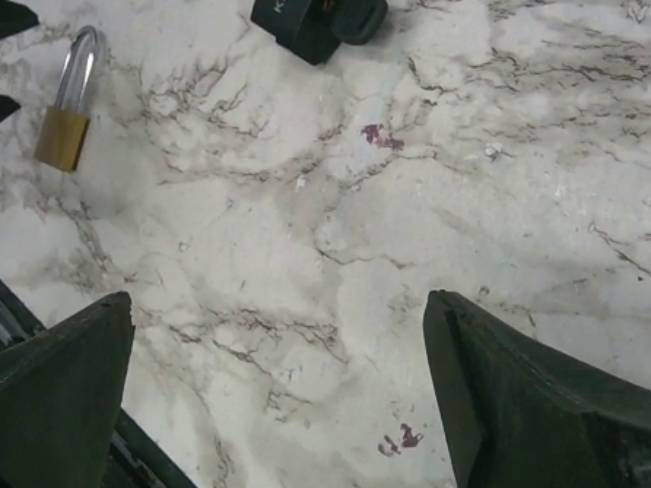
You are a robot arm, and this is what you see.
- The brass padlock at (63, 129) is not as close as the black padlock at (317, 2) to which side edge of the photo, right or left?
- right
- Does dragging the brass padlock at (63, 129) leftward take it away from the middle of the image?
- yes
- Would the black padlock at (317, 2) need a longer hook than the brass padlock at (63, 129) to pull it in to the camera?
- no
- Consider two claims. First: the brass padlock at (63, 129) is farther from the lens than the black padlock at (317, 2). Second: the black padlock at (317, 2) is farther from the lens than the brass padlock at (63, 129). Which one is wrong, the second claim or the first claim?
- the second claim
